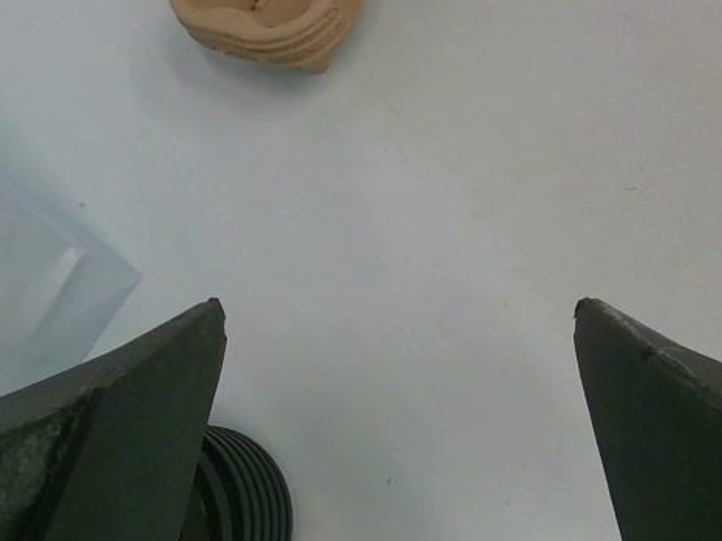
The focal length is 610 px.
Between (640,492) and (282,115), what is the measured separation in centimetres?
30.5

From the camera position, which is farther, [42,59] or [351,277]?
[42,59]

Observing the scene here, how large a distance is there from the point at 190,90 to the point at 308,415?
0.218 meters

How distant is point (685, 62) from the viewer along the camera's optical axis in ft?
1.014

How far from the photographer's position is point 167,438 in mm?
119

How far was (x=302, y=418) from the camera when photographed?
1.011 feet

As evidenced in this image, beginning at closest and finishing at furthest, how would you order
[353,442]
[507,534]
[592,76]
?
[507,534] → [353,442] → [592,76]

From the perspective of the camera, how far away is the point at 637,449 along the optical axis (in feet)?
0.356

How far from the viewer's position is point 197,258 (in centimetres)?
35.0

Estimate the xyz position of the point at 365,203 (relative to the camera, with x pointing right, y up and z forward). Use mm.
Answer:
(3, 37, 333)

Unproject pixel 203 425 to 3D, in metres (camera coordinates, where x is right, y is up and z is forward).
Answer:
(-0.035, -0.035, 0.140)

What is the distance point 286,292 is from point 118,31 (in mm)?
234

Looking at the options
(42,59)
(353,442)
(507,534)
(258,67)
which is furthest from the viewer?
(42,59)

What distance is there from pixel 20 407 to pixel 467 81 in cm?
30.1

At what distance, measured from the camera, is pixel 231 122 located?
37.1cm

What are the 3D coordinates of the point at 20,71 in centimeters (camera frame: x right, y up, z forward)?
(-23.6, 13.9, 42.9)

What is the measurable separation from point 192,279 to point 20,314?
3.37 inches

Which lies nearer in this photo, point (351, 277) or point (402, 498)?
point (402, 498)

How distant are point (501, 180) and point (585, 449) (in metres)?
0.140

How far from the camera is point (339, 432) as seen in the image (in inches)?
11.87

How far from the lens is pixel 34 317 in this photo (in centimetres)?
29.9

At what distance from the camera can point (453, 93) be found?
0.339 meters

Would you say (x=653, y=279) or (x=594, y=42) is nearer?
(x=653, y=279)
